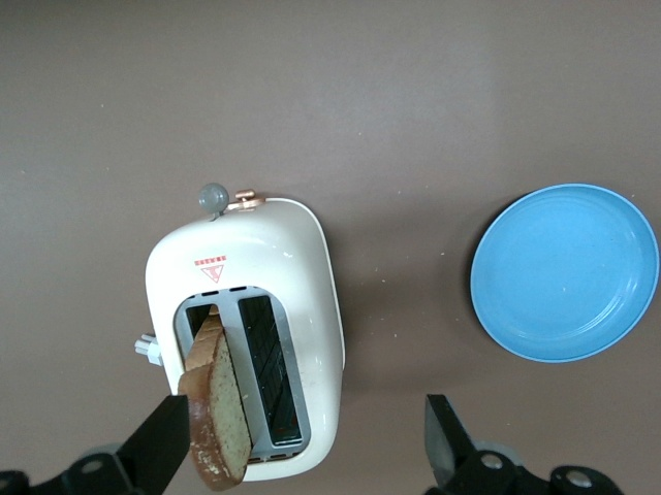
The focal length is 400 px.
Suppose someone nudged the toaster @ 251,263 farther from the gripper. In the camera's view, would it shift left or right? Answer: Left
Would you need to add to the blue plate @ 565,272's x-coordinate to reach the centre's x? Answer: No
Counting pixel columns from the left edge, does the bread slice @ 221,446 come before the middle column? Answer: Yes
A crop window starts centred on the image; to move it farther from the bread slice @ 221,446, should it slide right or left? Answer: Right
